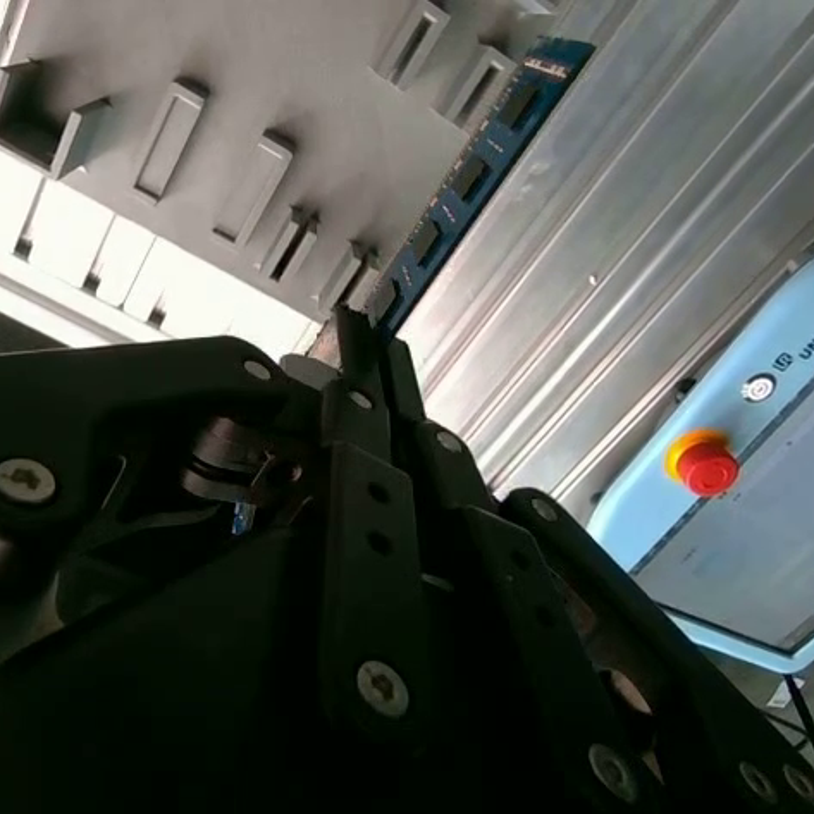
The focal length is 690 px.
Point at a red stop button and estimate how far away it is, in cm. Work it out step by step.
Location: (703, 462)
Endpoints: (687, 434), (716, 497)
Size in pixels = √((716 − 687)² + (497 − 434)²) = 69 px
Real size ≈ 3.7 cm
Distance from the camera = focal length × real size / size in pixels = 690 × 3.7 / 69 = 37.0 cm
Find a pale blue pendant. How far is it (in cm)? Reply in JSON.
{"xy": [756, 465], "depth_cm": 39.5}
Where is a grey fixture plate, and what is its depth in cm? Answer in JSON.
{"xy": [283, 52], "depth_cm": 31.3}
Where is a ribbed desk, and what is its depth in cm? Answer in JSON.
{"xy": [627, 222], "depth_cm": 35.8}
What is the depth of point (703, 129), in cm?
33.4
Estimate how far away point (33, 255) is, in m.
0.37
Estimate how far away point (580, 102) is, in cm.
32.8
